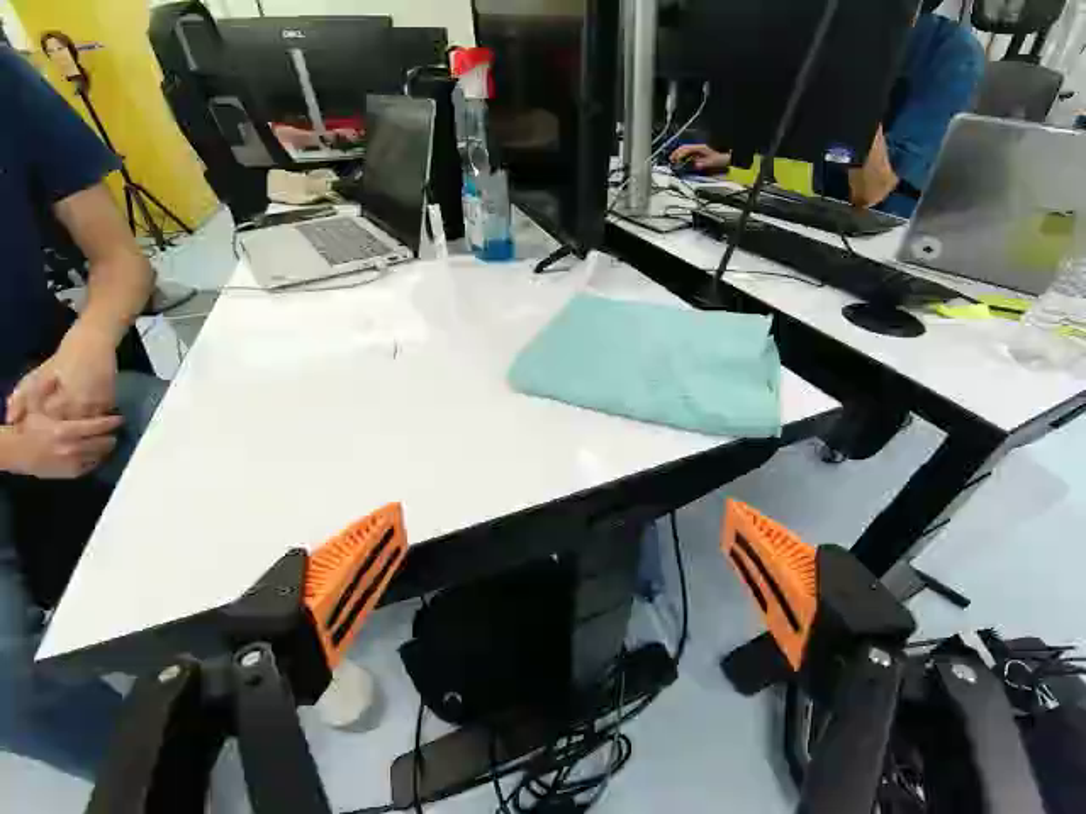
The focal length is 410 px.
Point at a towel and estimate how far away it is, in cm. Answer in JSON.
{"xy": [654, 365], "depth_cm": 40.8}
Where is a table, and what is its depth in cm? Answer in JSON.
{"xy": [323, 423], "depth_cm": 35.5}
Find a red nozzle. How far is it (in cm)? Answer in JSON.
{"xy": [475, 73], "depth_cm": 54.3}
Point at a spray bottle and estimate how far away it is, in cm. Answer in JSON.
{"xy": [494, 219], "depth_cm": 63.4}
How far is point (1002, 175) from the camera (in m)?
0.499
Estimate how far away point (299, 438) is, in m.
0.339
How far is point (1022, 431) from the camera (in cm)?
35.9
